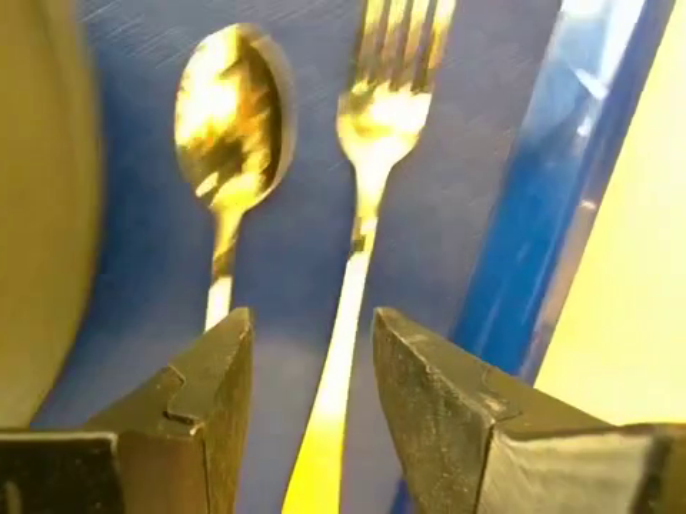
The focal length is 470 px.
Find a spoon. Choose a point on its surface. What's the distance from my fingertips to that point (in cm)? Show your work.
Where the fingertips would meet: pixel (323, 334), depth ≈ 10.9 cm
Spoon: pixel (232, 106), depth ≈ 15.7 cm
Forward = object depth − fingertip depth = 15.7 − 10.9 = 4.8 cm
Right of the fingertips ≈ -2.6 cm
Down from the fingertips ≈ -6.9 cm
Total distance = √(forward² + right² + down²) = √(4.8² + (-2.6)² + (-6.9)²) = 8.8 cm
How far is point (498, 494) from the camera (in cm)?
6.0
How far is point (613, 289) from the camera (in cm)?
16.0
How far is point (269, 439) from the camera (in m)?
0.169
